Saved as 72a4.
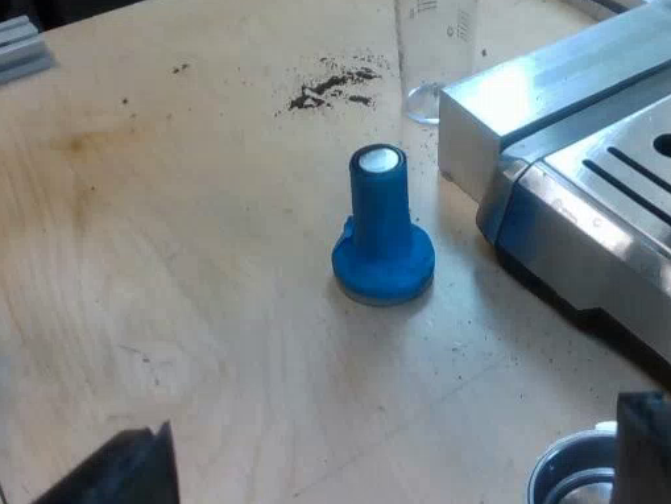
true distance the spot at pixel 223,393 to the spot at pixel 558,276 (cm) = 15.8
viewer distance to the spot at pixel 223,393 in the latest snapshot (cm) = 35.7
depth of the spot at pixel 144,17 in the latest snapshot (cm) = 60.2
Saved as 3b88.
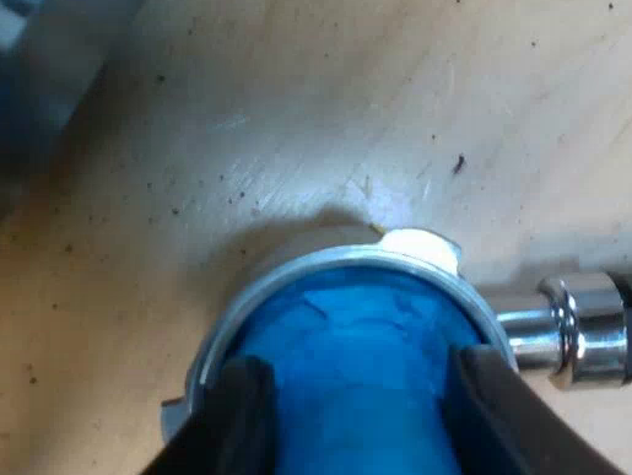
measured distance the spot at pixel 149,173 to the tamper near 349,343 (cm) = 6.5
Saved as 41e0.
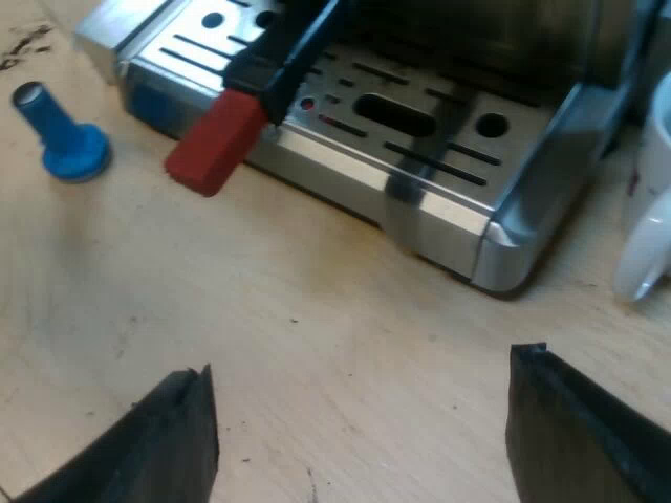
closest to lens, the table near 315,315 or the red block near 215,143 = red block
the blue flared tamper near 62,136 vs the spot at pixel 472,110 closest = spot at pixel 472,110
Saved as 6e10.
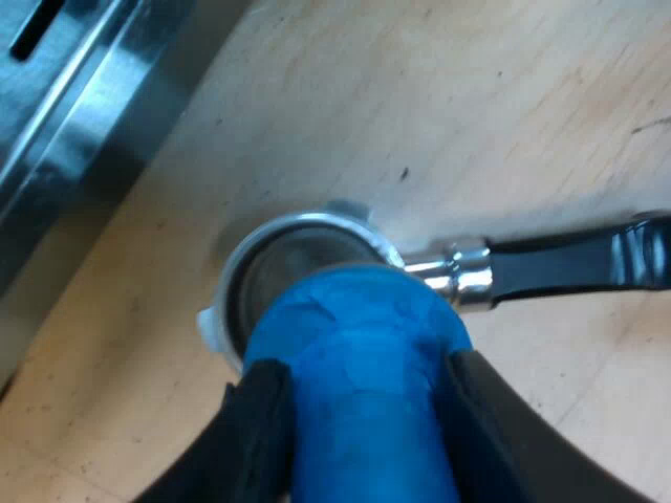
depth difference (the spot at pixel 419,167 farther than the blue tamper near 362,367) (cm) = 12.6
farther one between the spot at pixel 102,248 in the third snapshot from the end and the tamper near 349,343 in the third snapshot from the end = spot at pixel 102,248 in the third snapshot from the end
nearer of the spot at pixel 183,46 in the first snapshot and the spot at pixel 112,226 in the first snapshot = spot at pixel 112,226 in the first snapshot
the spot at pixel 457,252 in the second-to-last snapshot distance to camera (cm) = 36.1
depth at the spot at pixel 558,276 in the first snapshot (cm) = 35.7
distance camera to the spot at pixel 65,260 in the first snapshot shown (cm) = 42.6
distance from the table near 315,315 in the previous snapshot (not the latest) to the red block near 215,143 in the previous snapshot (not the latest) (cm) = 15.1
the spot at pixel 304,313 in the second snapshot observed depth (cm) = 11.8
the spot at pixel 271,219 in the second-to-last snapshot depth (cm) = 43.3
